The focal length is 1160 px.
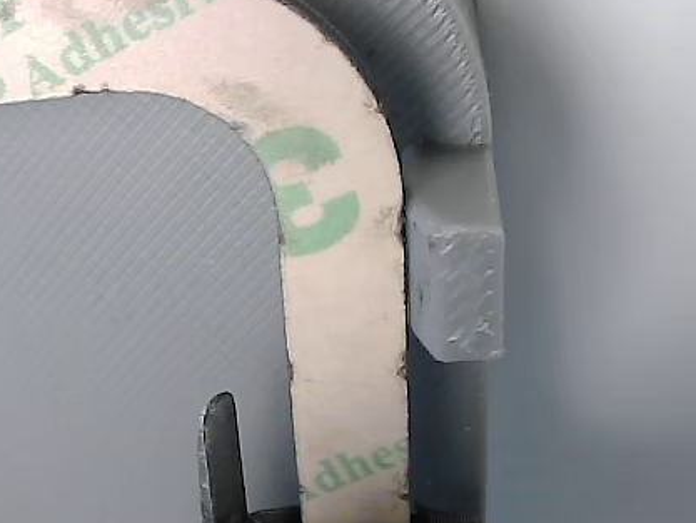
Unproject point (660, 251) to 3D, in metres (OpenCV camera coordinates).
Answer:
(0.047, -0.002, 0.169)

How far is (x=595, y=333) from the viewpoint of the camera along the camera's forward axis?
0.175 meters

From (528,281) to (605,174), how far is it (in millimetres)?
20

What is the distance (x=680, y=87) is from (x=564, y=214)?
0.084 ft

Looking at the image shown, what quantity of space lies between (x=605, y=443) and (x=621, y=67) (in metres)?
0.063

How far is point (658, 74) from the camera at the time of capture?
15.7 cm

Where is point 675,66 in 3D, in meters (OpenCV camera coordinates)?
(0.046, -0.028, 0.157)

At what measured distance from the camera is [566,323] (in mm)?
174

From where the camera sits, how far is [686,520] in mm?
190

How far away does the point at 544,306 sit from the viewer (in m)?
0.173

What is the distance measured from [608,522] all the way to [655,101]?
7.5cm

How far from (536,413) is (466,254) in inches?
3.67

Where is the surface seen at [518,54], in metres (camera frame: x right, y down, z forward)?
(0.023, -0.029, 0.157)

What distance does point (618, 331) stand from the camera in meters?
0.175

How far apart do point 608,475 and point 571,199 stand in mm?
50

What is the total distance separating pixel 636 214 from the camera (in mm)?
167

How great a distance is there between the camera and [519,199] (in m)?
0.166

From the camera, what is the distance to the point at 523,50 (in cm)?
15.7
